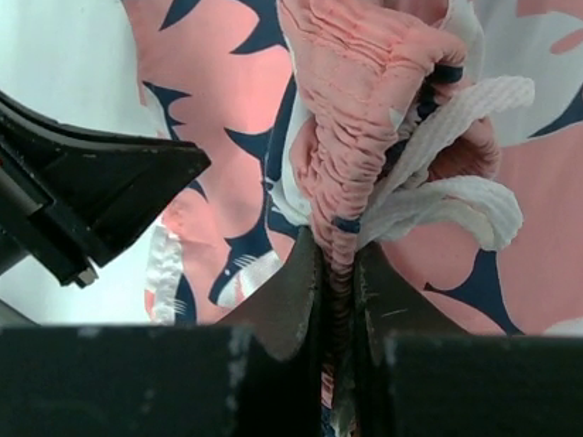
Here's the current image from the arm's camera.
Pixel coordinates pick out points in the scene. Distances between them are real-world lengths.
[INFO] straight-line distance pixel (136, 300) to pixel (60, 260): 0.176 meters
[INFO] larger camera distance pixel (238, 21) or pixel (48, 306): pixel (48, 306)
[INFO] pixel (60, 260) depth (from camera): 0.293 meters
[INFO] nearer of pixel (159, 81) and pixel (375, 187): pixel (375, 187)
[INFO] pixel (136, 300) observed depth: 0.463 meters
